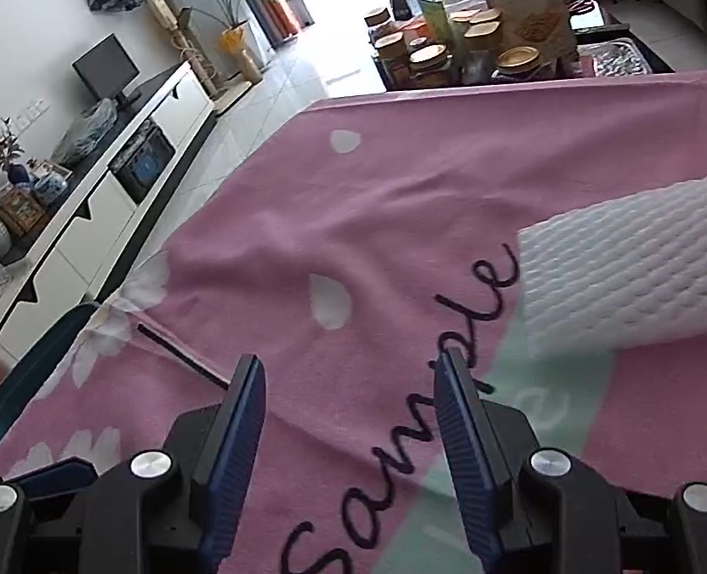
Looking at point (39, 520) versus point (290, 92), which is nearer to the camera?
point (39, 520)

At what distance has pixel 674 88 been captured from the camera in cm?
24.0

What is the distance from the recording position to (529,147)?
0.269 meters

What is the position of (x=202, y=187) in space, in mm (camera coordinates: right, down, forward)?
(-658, -427, 2190)

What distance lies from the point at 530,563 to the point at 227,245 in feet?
0.943

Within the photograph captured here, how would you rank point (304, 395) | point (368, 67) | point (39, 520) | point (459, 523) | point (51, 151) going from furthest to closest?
point (368, 67) > point (51, 151) > point (304, 395) > point (459, 523) > point (39, 520)

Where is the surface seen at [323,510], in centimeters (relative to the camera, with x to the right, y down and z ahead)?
(-1.1, 8.3, 18.1)

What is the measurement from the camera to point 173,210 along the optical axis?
2161mm

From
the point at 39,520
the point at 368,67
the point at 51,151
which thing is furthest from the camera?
the point at 368,67

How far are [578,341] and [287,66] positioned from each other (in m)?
3.099

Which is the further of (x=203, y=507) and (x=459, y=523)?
(x=459, y=523)

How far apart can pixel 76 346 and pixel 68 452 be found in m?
0.097

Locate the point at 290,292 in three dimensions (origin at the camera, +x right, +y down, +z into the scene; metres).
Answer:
(-0.033, 0.003, 0.272)

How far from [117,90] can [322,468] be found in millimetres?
2680

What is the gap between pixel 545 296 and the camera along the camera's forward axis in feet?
0.597

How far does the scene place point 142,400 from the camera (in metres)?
0.259

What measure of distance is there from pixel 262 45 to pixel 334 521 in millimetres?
3381

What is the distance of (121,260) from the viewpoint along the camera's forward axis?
6.240ft

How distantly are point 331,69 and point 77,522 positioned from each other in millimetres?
2805

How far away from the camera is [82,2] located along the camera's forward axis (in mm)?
2253

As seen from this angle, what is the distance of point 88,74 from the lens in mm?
2174

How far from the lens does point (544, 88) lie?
0.298 meters

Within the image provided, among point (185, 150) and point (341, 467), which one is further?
point (185, 150)
